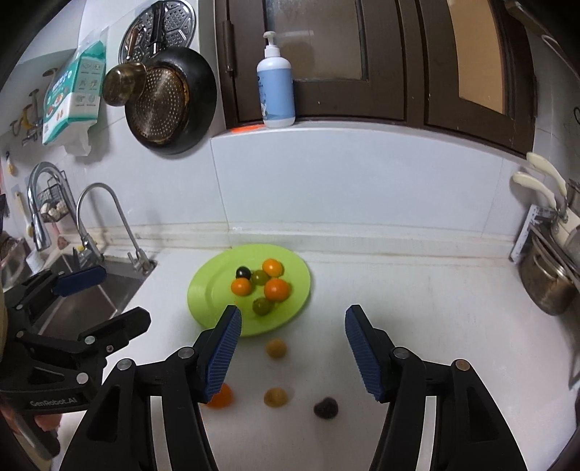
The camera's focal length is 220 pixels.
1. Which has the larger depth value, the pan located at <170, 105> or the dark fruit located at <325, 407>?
The pan.
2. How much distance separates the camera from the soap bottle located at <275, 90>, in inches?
Approx. 11.7 in.
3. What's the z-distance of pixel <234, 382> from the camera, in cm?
Approx. 24.9 cm.
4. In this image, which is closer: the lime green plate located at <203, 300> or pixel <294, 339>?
Pixel <294, 339>.
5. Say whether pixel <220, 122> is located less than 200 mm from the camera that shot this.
Nope.
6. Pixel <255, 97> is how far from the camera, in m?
Approx. 0.357 m.
